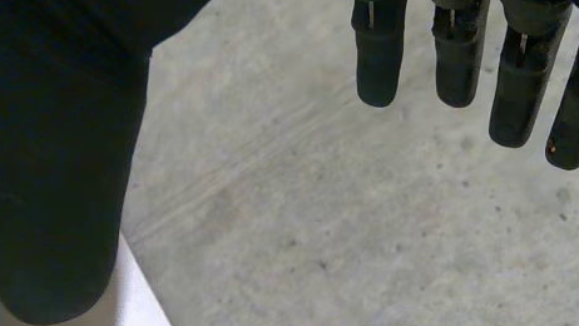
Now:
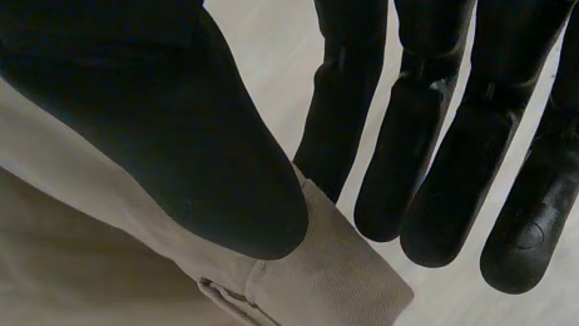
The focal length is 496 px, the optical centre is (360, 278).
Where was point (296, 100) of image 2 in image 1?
out of view
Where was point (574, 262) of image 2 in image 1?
out of view
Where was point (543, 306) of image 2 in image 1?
out of view
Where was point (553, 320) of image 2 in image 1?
out of view
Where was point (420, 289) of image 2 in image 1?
out of view
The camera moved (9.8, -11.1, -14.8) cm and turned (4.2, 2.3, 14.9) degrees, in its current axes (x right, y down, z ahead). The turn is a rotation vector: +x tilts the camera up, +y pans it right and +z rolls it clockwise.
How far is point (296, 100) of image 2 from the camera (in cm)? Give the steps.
Match in image 1: out of view, so can't triangulate
Depth ≈ 67.5 cm
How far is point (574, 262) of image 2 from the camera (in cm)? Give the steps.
Match in image 1: out of view, so can't triangulate
Depth ≈ 61.5 cm
